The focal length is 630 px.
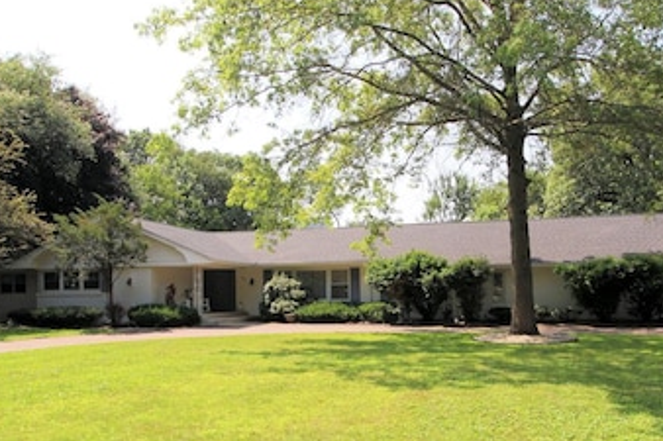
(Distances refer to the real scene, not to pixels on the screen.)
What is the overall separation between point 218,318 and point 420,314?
29.2 ft

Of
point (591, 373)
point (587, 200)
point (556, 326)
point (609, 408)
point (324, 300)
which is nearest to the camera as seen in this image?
point (609, 408)

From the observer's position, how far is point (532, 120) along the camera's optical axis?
15814 mm

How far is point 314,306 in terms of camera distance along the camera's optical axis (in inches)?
968

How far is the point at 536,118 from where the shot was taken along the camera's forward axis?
15.7 m

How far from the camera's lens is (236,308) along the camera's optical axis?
2902 centimetres

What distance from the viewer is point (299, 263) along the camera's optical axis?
88.1 feet

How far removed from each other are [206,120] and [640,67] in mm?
10014

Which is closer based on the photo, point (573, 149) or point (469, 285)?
point (573, 149)

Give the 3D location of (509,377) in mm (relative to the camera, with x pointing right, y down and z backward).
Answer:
(2873, 2535, -9801)

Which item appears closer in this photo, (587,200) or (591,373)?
(591,373)

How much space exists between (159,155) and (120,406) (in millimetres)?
9490

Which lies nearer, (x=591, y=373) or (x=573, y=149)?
(x=591, y=373)

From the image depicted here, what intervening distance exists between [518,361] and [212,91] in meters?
9.66

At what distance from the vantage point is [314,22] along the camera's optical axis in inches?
585

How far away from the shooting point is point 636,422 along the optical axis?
6517 millimetres

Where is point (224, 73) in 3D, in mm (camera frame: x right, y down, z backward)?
(-2374, -3265, -15140)

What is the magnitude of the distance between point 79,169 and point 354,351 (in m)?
22.9

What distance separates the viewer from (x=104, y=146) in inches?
1359

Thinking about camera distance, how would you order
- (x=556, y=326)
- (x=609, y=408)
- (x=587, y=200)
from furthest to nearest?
(x=587, y=200)
(x=556, y=326)
(x=609, y=408)

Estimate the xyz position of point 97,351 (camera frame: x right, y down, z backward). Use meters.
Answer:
(-5.30, 3.04, -14.62)

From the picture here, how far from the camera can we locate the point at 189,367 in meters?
11.5

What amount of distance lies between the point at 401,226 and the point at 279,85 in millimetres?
14721
